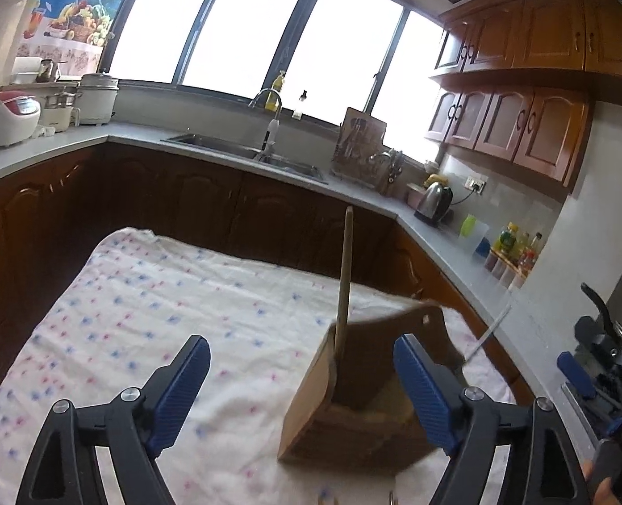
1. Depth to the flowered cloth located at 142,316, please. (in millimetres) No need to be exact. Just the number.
301
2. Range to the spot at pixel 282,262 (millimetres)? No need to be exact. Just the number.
1316
